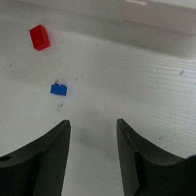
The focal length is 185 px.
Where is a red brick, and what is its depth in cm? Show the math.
Pixel: (39, 37)
Opposite edges: (35, 26), (43, 49)
Apparent size = sqrt((43 - 35)^2 + (49 - 26)^2) = 24 px
True size ≈ 2.6 cm
Depth = focal length * true size / apparent size = 185 * 2.6 / 24 = 20.0 cm
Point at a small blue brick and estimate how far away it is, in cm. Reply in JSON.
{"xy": [58, 89], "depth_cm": 20.0}
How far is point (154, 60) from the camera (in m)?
0.175
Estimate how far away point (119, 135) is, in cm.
12.9
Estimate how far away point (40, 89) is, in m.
0.213
